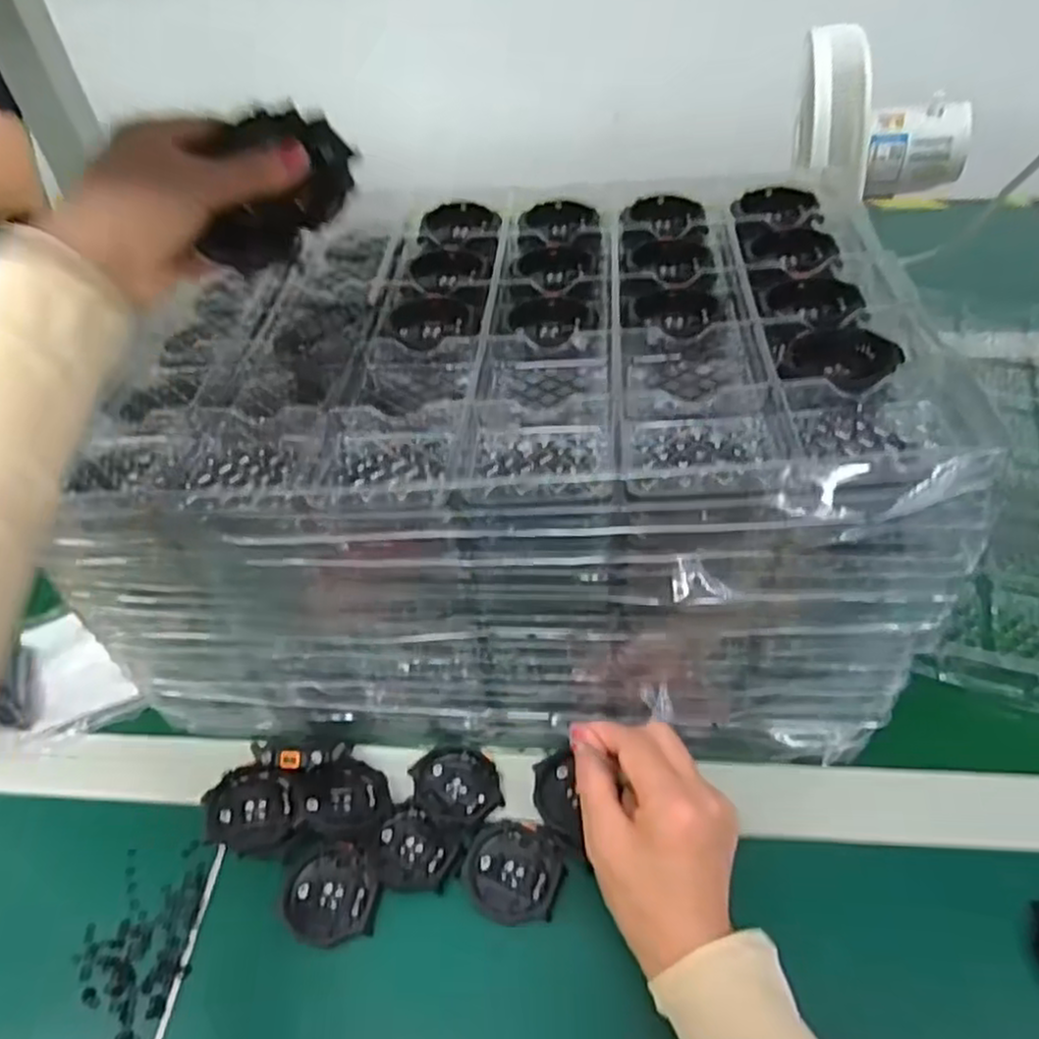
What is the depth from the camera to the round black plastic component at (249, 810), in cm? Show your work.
Edges: (202, 805), (297, 805)
Physical size parallel to the image plane ≈ 5.2 cm
Size in the image = 297 - 202 = 95 px
Focal length ≈ 730 px
Distance from the camera = focal length × physical size / size in the image = 730 × 5.2 / 95 = 40.0 cm
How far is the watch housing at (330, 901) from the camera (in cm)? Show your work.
Edges: (331, 844), (331, 948)
Physical size parallel to the image plane ≈ 5.5 cm
Size in the image = 948 - 844 = 104 px
Distance from the camera = focal length × physical size / size in the image = 730 × 5.5 / 104 = 38.6 cm
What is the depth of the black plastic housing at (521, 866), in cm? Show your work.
Edges: (513, 820), (513, 926)
Physical size parallel to the image plane ≈ 5.7 cm
Size in the image = 926 - 820 = 106 px
Distance from the camera = focal length × physical size / size in the image = 730 × 5.7 / 106 = 39.3 cm
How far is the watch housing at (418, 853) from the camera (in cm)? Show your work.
Edges: (411, 803), (411, 893)
Physical size parallel to the image plane ≈ 4.9 cm
Size in the image = 893 - 803 = 90 px
Distance from the camera = focal length × physical size / size in the image = 730 × 4.9 / 90 = 39.7 cm
